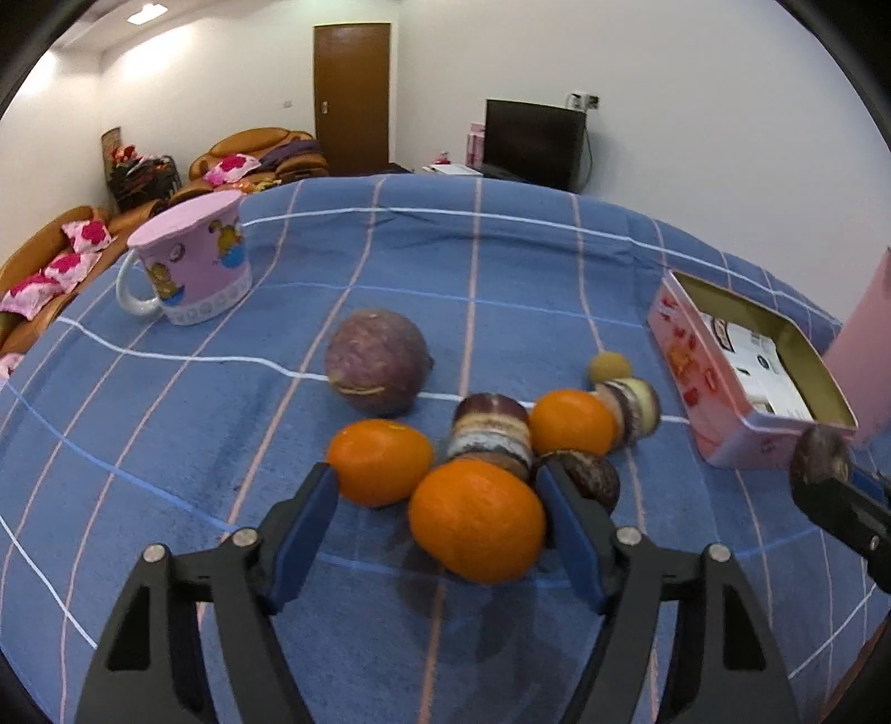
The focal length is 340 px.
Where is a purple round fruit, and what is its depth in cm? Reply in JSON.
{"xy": [376, 362], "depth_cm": 13.8}
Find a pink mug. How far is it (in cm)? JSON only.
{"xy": [193, 272], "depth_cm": 19.0}
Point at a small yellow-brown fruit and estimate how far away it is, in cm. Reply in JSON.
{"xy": [610, 366], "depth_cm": 17.2}
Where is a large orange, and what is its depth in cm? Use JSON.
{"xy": [475, 521], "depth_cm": 9.1}
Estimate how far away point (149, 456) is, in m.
0.130
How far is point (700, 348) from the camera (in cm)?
16.4
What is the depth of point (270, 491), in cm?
13.1
